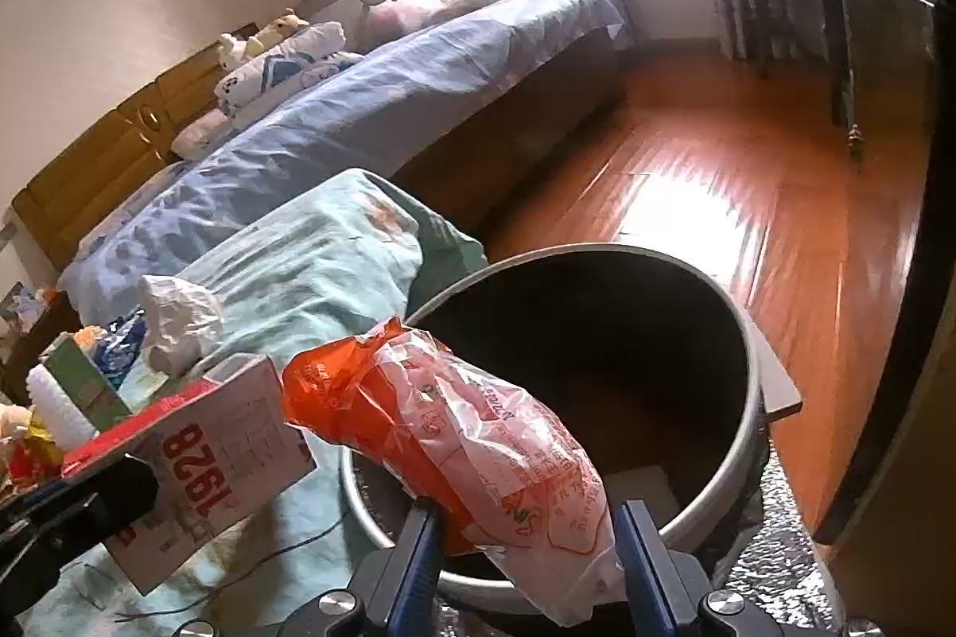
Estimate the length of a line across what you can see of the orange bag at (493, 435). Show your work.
Actual size ~ 3.5 cm
Opposite edges: (437, 503), (529, 393)
Apparent size = sqrt((529 - 437)**2 + (503 - 393)**2) = 143 px
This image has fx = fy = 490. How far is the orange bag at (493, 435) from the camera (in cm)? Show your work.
Depth = focal length * actual size / apparent size = 490 * 3.5 / 143 = 12.0 cm
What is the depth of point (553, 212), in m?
1.201
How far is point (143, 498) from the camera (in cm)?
10.8
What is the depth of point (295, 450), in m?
0.158
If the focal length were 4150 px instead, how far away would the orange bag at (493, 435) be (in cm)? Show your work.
Depth = focal length * actual size / apparent size = 4150 * 3.5 / 143 = 101.6 cm
